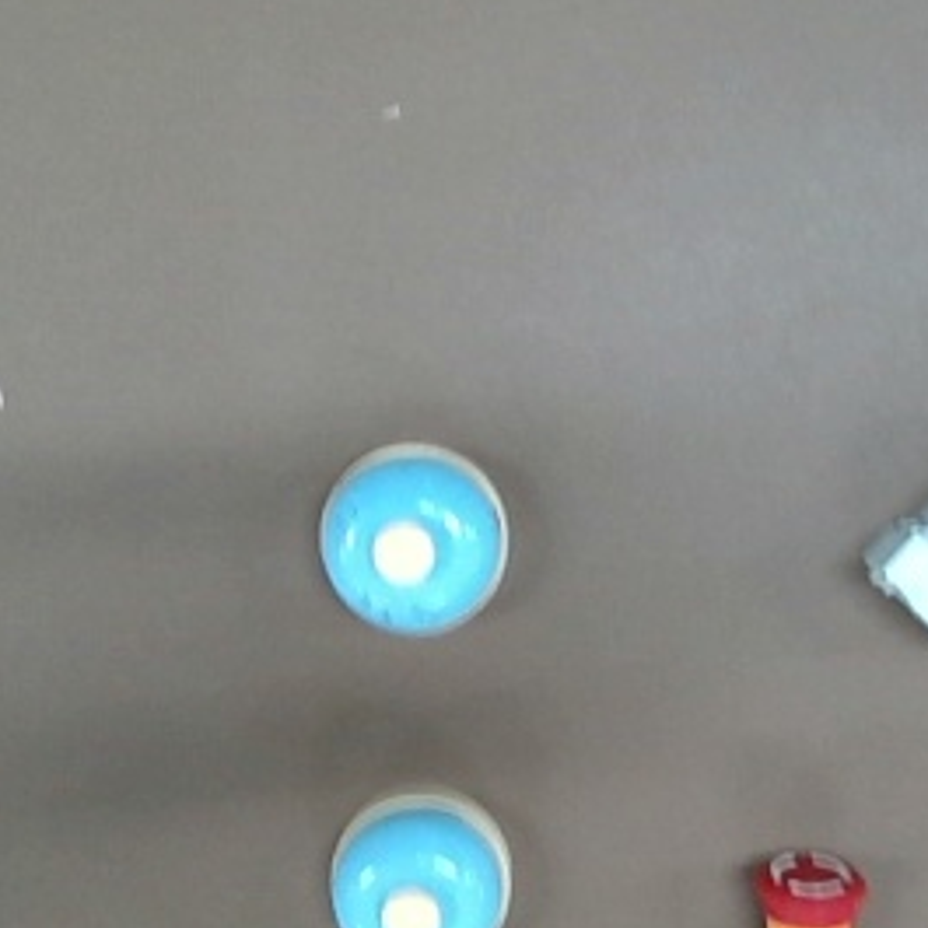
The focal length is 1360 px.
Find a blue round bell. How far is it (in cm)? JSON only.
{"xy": [411, 516], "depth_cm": 43.5}
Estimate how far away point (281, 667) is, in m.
0.48
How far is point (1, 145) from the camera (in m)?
0.46
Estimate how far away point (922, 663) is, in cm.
47.5
